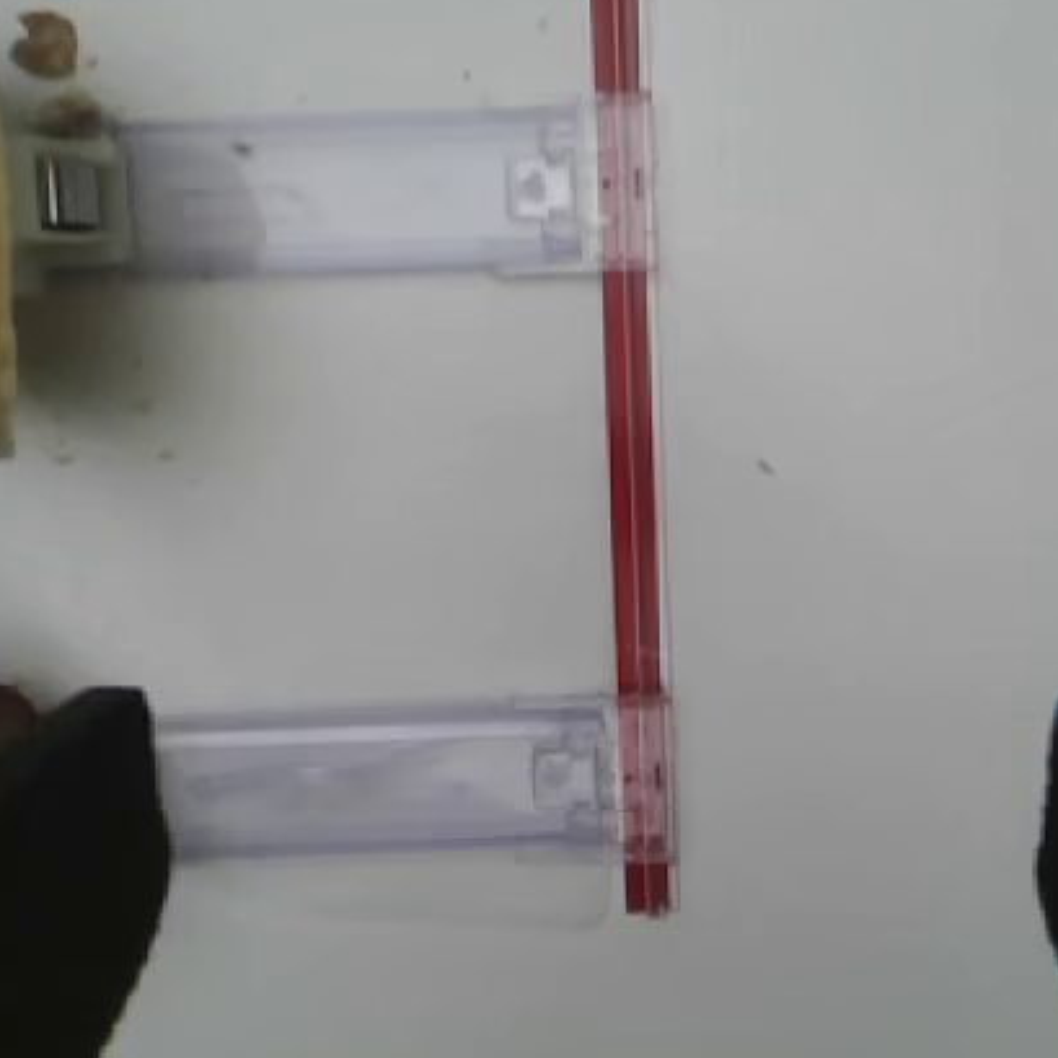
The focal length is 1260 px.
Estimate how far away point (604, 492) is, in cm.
28.3
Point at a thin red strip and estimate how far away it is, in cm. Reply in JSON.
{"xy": [616, 24], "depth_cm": 27.3}
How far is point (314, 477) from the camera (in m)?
0.283
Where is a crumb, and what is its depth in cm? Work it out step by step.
Position in the image: (47, 50)
Endpoints: (43, 11), (43, 78)
Size in the image = 78 - 11 = 67 px
Real size ≈ 1.4 cm
Depth = focal length × real size / size in the image = 1260 × 1.4 / 67 = 26.3 cm
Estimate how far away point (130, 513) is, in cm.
28.4
